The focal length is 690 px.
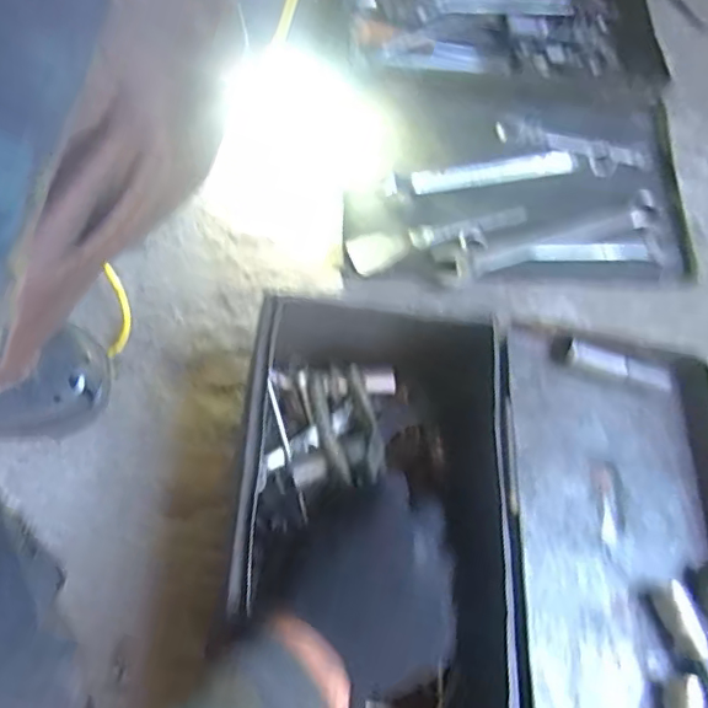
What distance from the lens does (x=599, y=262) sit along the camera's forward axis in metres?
0.678

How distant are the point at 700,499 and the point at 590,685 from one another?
6.01 inches

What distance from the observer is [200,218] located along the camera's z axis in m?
0.639

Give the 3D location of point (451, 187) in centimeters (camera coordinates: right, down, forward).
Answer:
(9.2, -16.4, 68.7)

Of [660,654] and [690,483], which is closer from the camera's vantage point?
[660,654]

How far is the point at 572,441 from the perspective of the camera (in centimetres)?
49.4

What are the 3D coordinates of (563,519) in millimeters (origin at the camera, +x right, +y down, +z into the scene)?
(129, 104, 463)

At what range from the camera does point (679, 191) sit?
719mm

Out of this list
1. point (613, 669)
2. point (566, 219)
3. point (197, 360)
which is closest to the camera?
point (613, 669)

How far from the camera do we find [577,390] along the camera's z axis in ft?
1.649

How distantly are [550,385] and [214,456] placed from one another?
0.262 metres

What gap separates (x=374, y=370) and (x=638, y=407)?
0.613 feet

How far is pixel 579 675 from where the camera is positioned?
1.392 feet

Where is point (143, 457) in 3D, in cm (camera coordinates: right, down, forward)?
(-17.2, 8.4, 54.2)

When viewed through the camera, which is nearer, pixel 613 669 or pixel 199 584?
pixel 613 669

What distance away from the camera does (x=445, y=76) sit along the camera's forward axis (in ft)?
2.366

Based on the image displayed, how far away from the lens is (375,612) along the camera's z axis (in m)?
0.379

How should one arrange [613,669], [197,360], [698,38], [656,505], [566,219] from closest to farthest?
[613,669] < [656,505] < [197,360] < [566,219] < [698,38]

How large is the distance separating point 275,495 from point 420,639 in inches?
6.35

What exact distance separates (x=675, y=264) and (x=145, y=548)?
540 millimetres

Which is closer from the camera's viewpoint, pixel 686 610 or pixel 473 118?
pixel 686 610

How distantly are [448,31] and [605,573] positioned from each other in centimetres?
55.8

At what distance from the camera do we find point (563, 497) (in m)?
0.470
